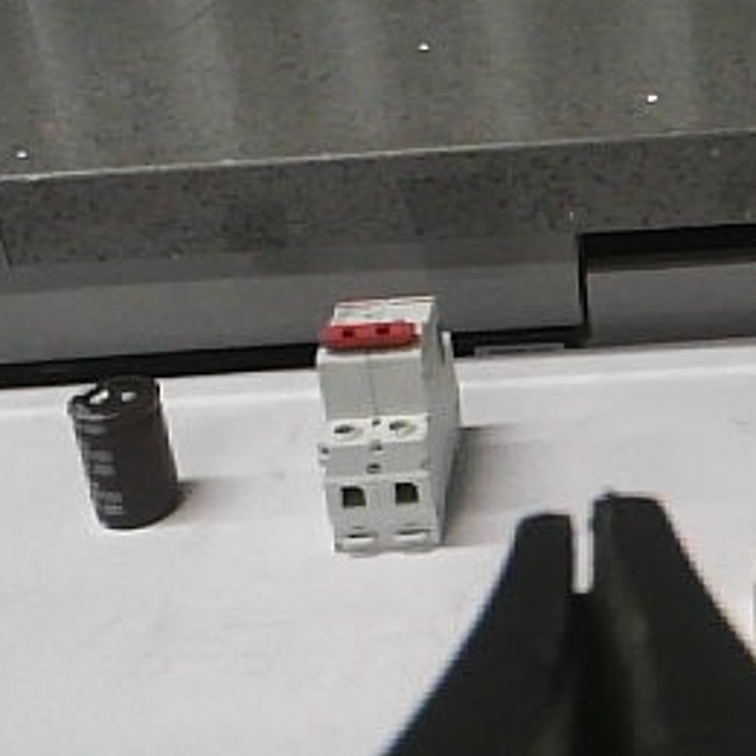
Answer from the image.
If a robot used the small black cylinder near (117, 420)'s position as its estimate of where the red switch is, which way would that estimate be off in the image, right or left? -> Left.
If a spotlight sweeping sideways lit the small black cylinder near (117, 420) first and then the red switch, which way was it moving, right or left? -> Right.
